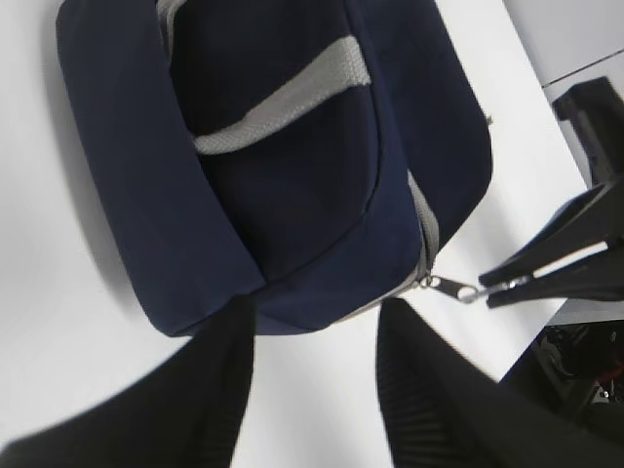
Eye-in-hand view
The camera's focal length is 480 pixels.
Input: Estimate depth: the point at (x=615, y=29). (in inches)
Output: 25.0 inches
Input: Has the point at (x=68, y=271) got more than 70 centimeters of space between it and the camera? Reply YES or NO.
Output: NO
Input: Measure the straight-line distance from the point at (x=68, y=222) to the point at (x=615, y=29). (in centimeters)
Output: 68.9 centimeters
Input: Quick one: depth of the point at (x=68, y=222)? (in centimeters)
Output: 34.2 centimeters
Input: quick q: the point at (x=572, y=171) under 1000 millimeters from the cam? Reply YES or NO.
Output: YES
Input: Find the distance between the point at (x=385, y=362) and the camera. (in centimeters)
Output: 11.1 centimeters
